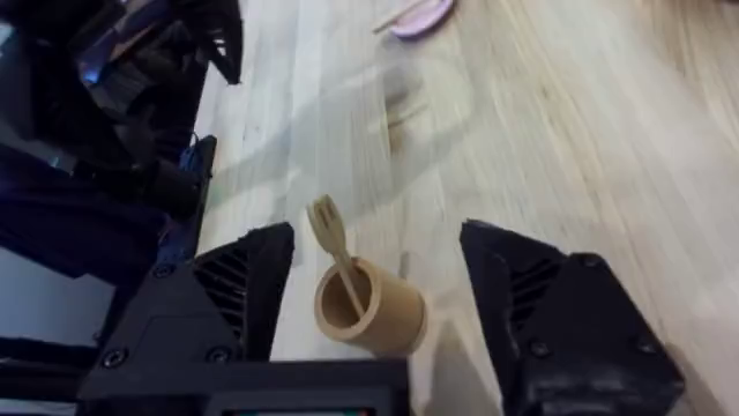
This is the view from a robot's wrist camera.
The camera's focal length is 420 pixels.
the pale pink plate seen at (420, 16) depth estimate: 0.469 meters.
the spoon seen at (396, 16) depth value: 0.482 meters.
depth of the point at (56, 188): 1.123 meters.
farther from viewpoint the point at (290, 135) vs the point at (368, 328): The point at (290, 135).
